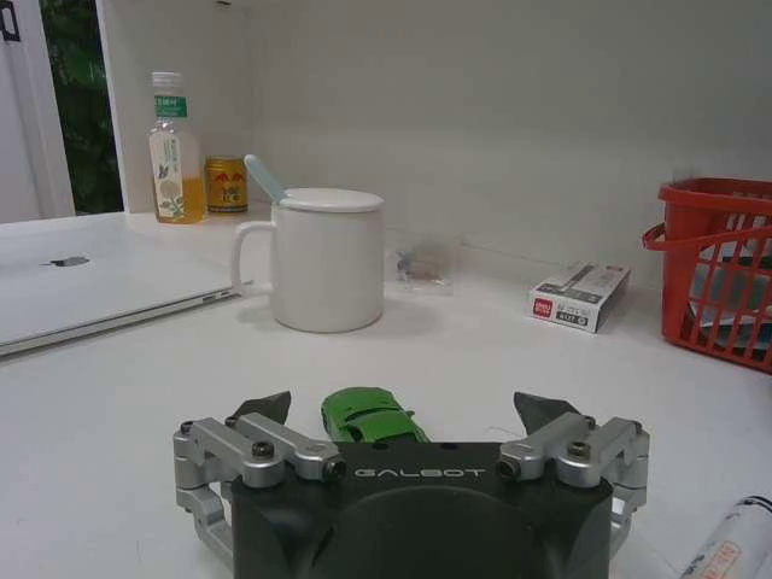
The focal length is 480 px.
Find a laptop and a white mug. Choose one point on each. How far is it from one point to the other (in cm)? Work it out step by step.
Laptop: at (98, 278), depth ~ 41.1 cm
White mug: at (323, 258), depth ~ 33.5 cm
Offset across the image ~ 20.7 cm
Depth offset = 41.1 - 33.5 = 7.6 cm
Total distance = sqrt(offset across the image**2 + depth offset**2) = sqrt(20.7**2 + 7.6**2) = 22.1 cm
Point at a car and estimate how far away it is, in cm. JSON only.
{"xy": [370, 417], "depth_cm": 20.9}
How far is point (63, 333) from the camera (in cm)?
31.7
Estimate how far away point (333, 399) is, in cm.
23.7
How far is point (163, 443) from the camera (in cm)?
22.7
